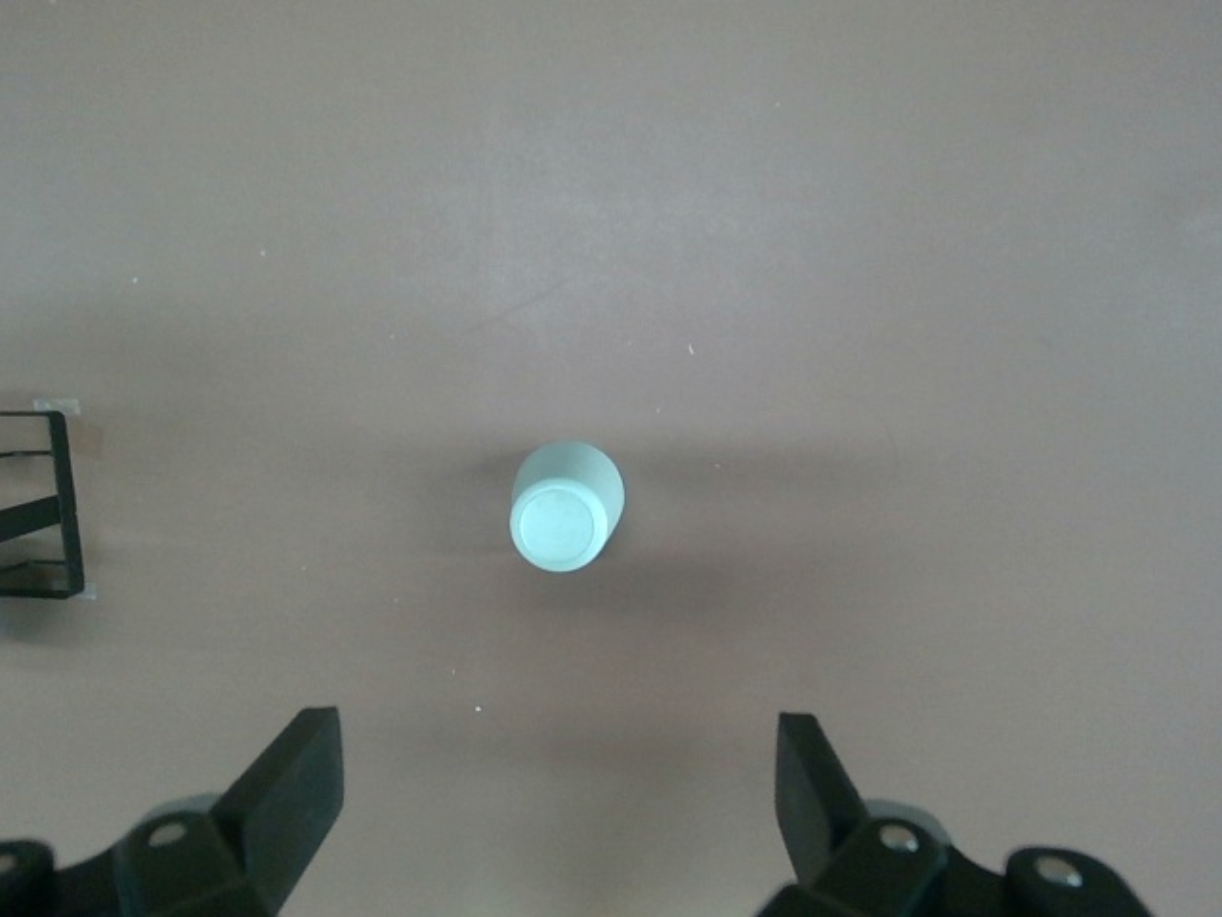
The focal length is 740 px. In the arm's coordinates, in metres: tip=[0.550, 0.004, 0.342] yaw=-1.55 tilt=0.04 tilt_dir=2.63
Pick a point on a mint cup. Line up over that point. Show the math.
Mint cup: pixel (566, 511)
Going straight down, the gripper lands at: (601, 495)
Gap right in the picture ≈ -0.020 m
Gap up in the picture ≈ -0.007 m
Picture right, in the arm's axes = (cos(yaw), sin(yaw)) = (cos(-1.55), sin(-1.55)) = (0.021, -1.000)
Picture up, in the arm's axes = (-sin(yaw), cos(yaw)) = (1.000, 0.021)
Move = gap right * picture right + gap up * picture up = -0.020 * (0.021, -1.000) + (-0.007) * (1.000, 0.021) = (-0.007, 0.020) m
Goal = tip + move = (0.550, 0.004) + (-0.007, 0.020) = (0.543, 0.024) m
Length of the move = sqrt((-0.007)^2 + 0.020^2) = 0.021 m
Lined up before the move (within 0.02 m)? 0.021 >= 0.02, so no
